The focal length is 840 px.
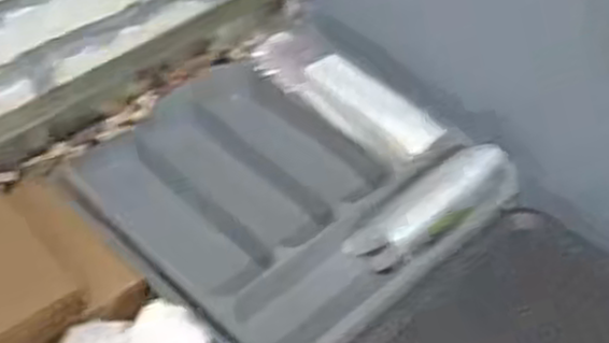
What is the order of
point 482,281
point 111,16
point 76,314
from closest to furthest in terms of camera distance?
point 76,314 → point 482,281 → point 111,16

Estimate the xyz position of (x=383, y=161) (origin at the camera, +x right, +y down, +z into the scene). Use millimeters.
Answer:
(77, -9, 818)

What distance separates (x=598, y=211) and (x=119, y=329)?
44.9 centimetres

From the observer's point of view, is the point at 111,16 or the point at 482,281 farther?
the point at 111,16

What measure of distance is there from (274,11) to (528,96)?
1.010 ft

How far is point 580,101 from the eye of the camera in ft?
2.535

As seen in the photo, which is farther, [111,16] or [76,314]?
[111,16]

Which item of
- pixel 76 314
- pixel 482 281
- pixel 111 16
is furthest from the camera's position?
pixel 111 16

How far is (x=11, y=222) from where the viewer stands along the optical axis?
2.351 ft

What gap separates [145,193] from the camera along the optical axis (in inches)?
31.78

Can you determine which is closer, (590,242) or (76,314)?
(76,314)

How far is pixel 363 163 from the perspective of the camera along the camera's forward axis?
823 mm

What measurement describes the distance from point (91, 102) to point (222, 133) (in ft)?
0.442

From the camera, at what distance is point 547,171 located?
81.2cm

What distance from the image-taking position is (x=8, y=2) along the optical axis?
0.750 meters

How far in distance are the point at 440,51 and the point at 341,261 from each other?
263 millimetres

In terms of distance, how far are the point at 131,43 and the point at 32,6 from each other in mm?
123

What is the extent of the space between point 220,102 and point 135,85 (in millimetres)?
91

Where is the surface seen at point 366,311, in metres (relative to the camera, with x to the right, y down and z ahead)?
(0.054, 0.121, 0.724)

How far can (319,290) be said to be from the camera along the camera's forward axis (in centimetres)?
72.8

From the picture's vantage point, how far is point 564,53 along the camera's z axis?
2.541 feet

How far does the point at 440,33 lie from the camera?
868mm

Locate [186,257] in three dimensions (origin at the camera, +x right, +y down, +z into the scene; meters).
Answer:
(-0.104, 0.076, 0.749)
